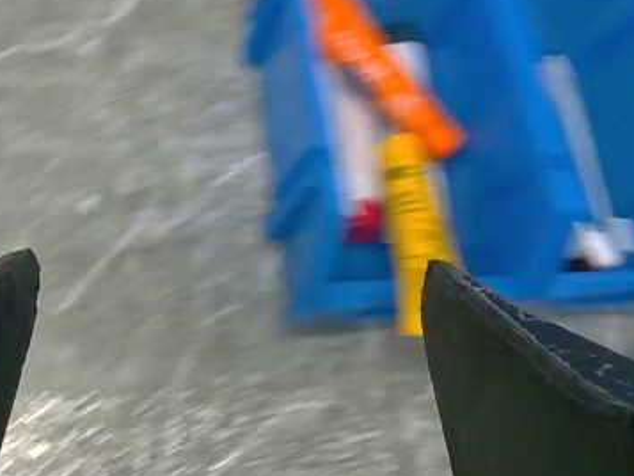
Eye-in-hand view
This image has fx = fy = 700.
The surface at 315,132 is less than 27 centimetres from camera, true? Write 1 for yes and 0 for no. 0
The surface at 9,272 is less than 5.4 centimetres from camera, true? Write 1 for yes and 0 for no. 0
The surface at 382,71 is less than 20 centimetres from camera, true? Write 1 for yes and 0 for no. 0
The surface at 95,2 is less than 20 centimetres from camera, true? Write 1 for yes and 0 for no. 0
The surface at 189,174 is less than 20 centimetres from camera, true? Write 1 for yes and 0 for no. 0
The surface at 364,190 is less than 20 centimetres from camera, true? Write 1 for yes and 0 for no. 0
